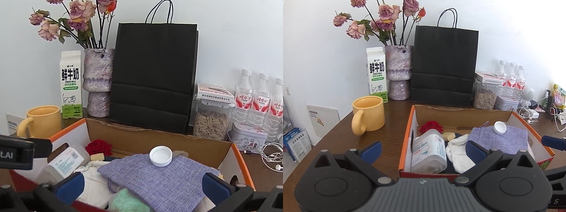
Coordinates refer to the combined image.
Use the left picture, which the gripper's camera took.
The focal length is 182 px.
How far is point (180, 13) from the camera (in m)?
0.513
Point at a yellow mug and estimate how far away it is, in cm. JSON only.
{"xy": [42, 122], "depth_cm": 39.3}
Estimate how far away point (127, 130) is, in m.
0.378
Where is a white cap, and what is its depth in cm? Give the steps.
Position in the image: (161, 155)
Opposite edges: (149, 156), (172, 156)
Span in the image = 172 − 149 = 23 px
Physical span ≈ 3.1 cm
Depth = focal length × physical span ÷ span in the image = 182 × 3.1 ÷ 23 = 24.5 cm
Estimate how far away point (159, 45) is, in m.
0.476
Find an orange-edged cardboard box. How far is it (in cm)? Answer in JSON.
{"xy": [241, 162], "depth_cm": 26.1}
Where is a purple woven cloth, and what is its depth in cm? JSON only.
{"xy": [163, 182], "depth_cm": 20.8}
